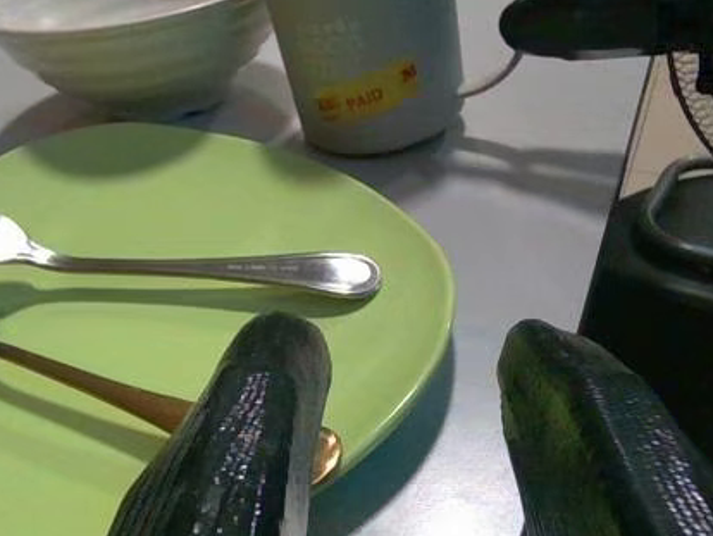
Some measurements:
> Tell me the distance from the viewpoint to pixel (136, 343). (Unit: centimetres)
20.3 centimetres
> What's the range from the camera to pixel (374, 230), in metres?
0.232 metres
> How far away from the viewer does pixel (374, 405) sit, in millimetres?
163 millimetres
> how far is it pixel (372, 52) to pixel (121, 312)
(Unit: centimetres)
13.4 centimetres
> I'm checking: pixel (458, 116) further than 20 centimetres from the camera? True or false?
true
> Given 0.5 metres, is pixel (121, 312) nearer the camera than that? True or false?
true
